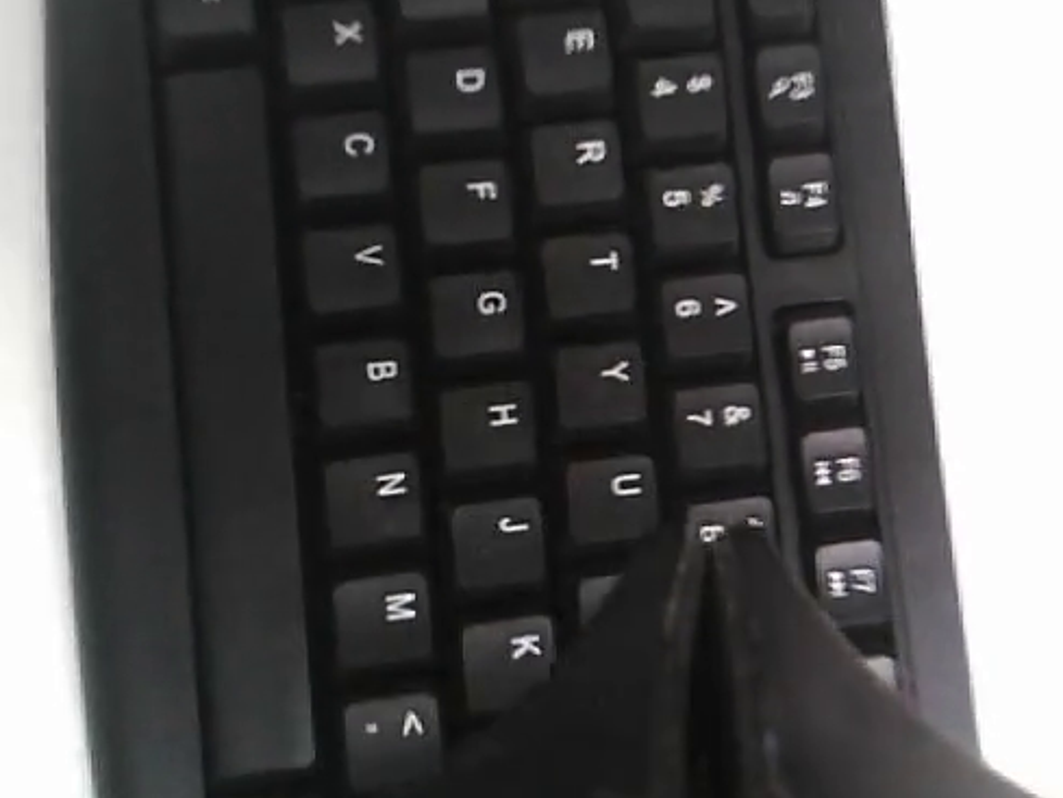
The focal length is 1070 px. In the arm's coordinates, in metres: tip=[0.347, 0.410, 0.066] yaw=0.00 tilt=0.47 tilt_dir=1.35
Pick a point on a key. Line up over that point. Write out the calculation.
Key: pixel (498, 538)
Where the gripper would land: (658, 600)
Offset right in the picture ≈ -0.025 m
Offset up in the picture ≈ 0.010 m
Picture right, in the arm's axes = (cos(yaw), sin(yaw)) = (cos(0.00), sin(0.00)) = (1.000, 0.000)
Picture up, in the arm's axes = (-sin(yaw), cos(yaw)) = (0.000, 1.000)
Move = offset right · picture right + offset up · picture up = -0.025 · (1.000, 0.000) + 0.010 · (0.000, 1.000) = (-0.025, 0.010) m
Goal = tip + move = (0.347, 0.410) + (-0.025, 0.010) = (0.322, 0.420) m
Distance to move = √((-0.025)² + 0.010²) = 0.027 m
Already lined up (within 0.02 m)? 0.027 ≥ 0.02, so no
